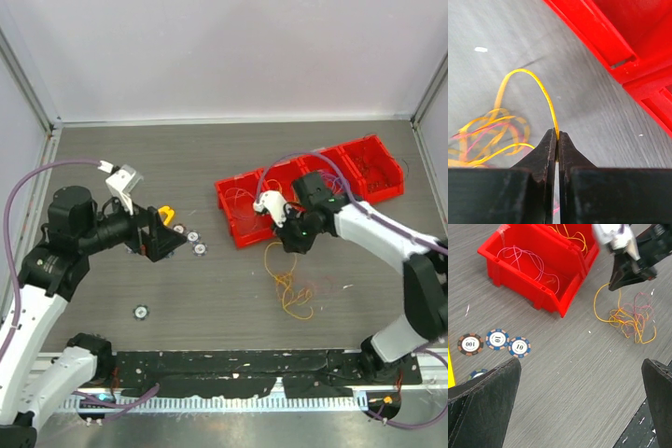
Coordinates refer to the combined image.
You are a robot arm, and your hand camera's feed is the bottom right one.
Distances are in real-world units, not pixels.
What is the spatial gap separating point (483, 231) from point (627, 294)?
359 mm

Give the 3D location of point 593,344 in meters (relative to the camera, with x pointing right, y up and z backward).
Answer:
(0.073, -0.019, -0.443)

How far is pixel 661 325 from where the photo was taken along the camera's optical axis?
50.8 cm

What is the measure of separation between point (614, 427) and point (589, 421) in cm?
5.4

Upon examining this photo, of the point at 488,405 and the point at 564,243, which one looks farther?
the point at 564,243

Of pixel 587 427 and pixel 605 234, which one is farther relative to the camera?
pixel 587 427

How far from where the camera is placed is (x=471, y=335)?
1.279 ft

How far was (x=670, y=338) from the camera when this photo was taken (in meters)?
0.502

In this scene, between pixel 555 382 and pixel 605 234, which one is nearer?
pixel 605 234

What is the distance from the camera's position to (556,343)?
0.425 meters

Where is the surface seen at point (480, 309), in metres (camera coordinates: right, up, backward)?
(-0.147, 0.049, -0.411)

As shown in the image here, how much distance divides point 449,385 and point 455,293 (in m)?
0.170

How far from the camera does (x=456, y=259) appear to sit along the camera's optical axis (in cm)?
43.3

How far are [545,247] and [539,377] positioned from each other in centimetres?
26.4

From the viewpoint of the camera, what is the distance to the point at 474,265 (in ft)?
1.434

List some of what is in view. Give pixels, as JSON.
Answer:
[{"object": "cables", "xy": [630, 317]}]

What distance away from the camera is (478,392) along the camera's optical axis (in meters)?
0.093

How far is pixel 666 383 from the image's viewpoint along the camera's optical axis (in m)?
0.099
